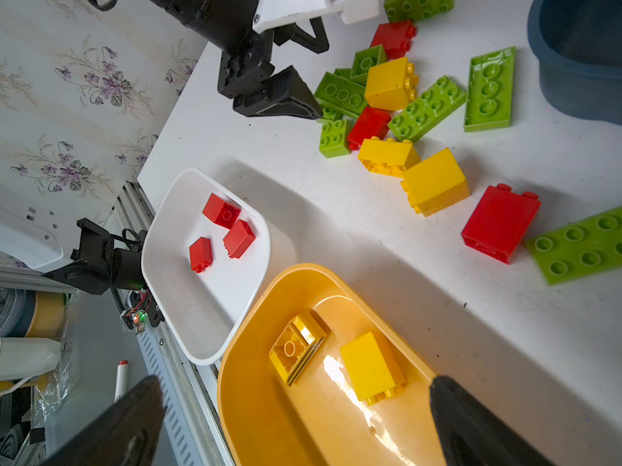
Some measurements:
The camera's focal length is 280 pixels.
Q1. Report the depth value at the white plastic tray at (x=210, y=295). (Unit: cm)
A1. 38.3 cm

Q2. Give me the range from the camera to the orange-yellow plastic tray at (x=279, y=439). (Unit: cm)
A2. 25.4 cm

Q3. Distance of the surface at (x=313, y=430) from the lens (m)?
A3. 0.258 m

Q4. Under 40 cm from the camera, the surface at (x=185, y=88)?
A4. no

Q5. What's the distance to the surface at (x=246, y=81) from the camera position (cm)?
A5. 22.3 cm

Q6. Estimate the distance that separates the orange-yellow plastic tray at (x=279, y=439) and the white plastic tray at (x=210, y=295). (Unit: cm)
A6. 19.7 cm

